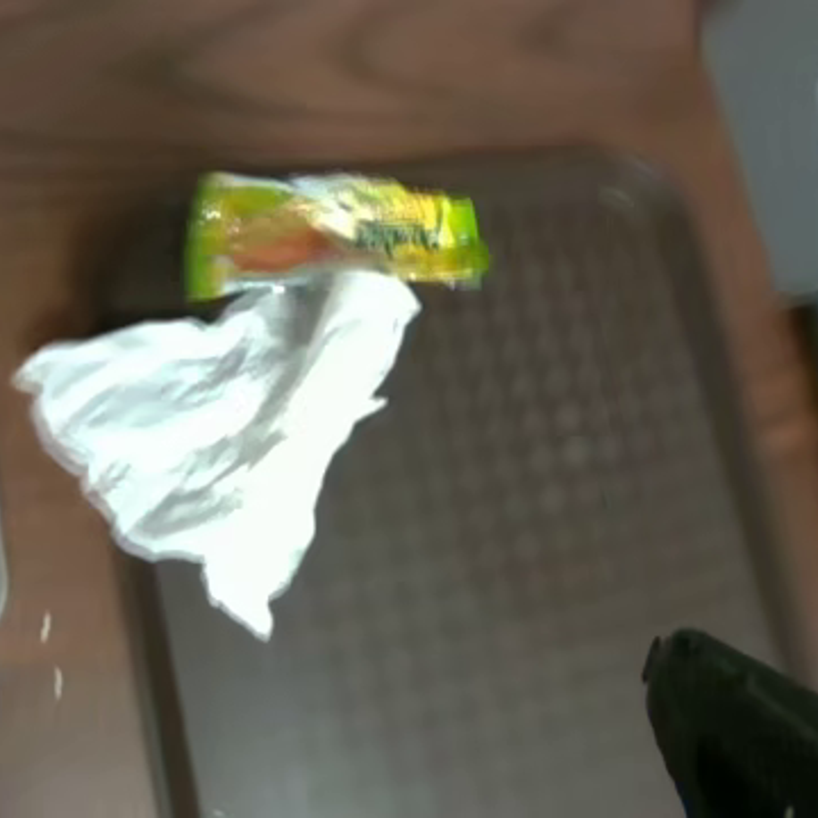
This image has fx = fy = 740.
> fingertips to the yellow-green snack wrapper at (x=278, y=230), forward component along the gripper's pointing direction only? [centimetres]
25.0 centimetres
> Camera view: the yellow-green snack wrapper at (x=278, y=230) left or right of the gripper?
Left
